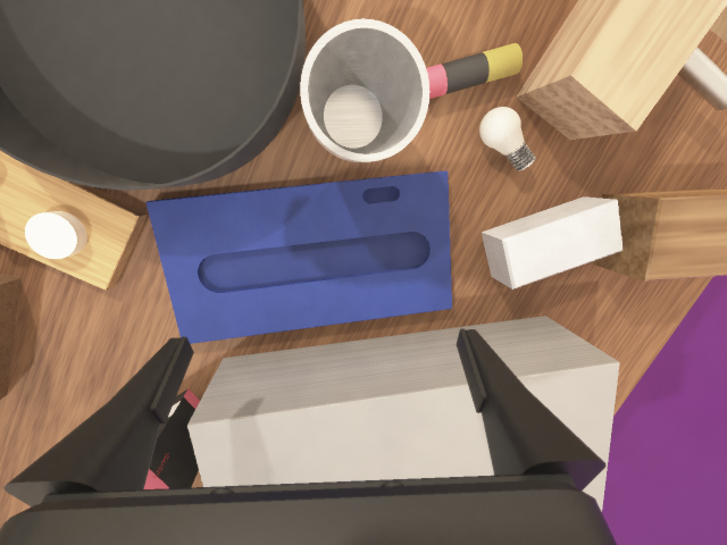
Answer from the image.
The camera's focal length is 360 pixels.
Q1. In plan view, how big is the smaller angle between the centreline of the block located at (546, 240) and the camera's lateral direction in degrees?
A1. ~18°

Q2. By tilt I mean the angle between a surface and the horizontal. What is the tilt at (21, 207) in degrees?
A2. ~0°

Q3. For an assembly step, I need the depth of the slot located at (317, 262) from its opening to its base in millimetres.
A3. ~4 mm

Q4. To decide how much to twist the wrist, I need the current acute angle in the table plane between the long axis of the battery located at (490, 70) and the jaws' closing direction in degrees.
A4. ~15°

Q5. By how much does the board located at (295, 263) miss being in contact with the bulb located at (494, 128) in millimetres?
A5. ~24 mm

